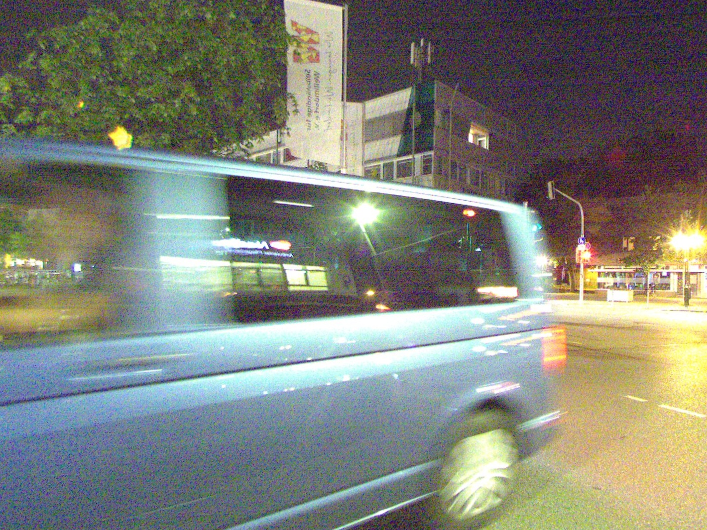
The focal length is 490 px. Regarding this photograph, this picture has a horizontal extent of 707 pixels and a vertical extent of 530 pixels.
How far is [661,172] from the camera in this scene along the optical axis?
62556mm

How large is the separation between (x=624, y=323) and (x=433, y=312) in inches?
612

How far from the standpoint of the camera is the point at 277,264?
6.86 ft

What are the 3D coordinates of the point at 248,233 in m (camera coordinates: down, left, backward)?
(-0.13, 0.43, -2.07)

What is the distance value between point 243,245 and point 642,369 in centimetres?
761

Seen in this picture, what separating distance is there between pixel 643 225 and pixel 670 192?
3378mm

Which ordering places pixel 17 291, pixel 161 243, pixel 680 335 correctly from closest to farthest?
1. pixel 17 291
2. pixel 161 243
3. pixel 680 335

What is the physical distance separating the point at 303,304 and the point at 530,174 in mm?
74065

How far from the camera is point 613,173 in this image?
65.2 meters

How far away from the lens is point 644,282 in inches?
1722

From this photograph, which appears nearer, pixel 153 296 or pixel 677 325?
pixel 153 296

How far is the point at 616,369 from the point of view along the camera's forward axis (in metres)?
7.58

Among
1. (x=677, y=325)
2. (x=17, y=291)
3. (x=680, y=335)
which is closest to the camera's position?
(x=17, y=291)

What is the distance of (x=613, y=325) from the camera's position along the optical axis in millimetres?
14634

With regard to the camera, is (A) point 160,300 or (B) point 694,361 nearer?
(A) point 160,300

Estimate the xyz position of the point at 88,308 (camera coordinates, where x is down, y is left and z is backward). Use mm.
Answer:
(147, 911, -1747)

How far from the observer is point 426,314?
244 centimetres

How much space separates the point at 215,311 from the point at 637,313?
2087cm

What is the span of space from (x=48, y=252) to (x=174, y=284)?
391 millimetres

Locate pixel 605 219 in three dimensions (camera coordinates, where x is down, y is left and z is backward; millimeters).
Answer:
(-4836, -27501, -52094)

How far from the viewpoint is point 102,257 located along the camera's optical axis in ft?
5.55

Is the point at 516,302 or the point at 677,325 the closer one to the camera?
the point at 516,302

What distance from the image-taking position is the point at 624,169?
62.3m
